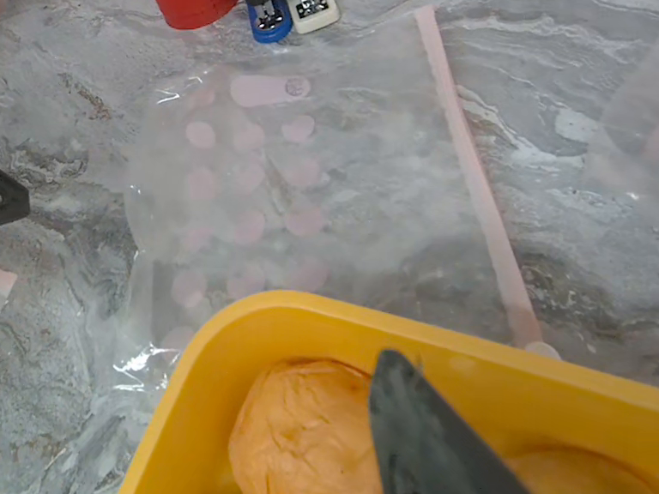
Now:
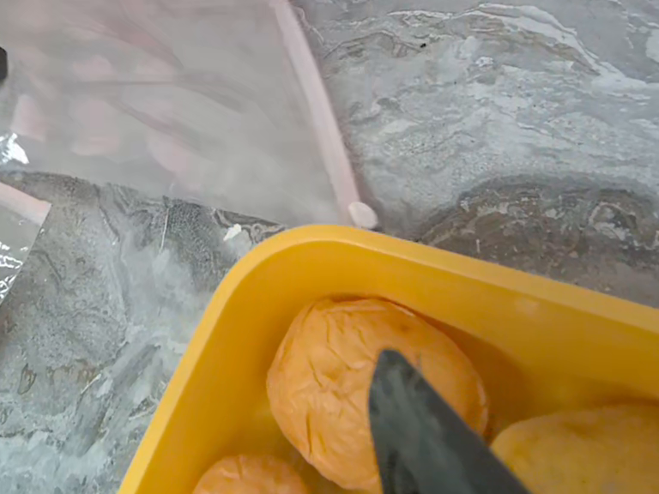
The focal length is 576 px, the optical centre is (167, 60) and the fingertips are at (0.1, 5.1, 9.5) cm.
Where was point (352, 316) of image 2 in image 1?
[306, 378]
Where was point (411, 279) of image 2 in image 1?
[360, 341]
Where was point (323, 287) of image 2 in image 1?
[281, 351]
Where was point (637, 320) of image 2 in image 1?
[555, 373]
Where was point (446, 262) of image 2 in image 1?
[391, 325]
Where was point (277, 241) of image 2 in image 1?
[239, 307]
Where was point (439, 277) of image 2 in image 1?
[385, 339]
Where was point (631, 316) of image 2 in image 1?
[549, 370]
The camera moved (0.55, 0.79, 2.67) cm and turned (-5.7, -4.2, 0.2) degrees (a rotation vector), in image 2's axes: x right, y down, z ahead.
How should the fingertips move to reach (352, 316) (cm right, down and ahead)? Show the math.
Same point in image 1: (306, 378)
Lens distortion: small
Without the rotation = (306, 378) rotated by (5.7, 4.2, -0.2) degrees = (345, 312)
Disparity in x = 345 - 352 = -7 px, too small to triangulate
Depth ≈ 24.2 cm
Right of the camera ≈ 7.8 cm
Down from the camera ≈ 10.1 cm
Offset = (right, down, depth) - fingertips = (7.8, 10.1, 24.2) - (0.1, 5.1, 9.5) = (7.7, 5.0, 14.7) cm
Between the fingers? no
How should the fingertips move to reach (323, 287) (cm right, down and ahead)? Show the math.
Same point in image 1: (281, 351)
Lens distortion: small
Without the rotation = (281, 351) rotated by (5.7, 4.2, -0.2) degrees = (320, 286)
Disparity in x = 320 - 323 = -3 px, too small to triangulate
Depth ≈ 26.4 cm
Right of the camera ≈ 7.2 cm
Down from the camera ≈ 9.7 cm
Offset = (right, down, depth) - fingertips = (7.2, 9.7, 26.4) - (0.1, 5.1, 9.5) = (7.1, 4.6, 16.9) cm
Between the fingers? no
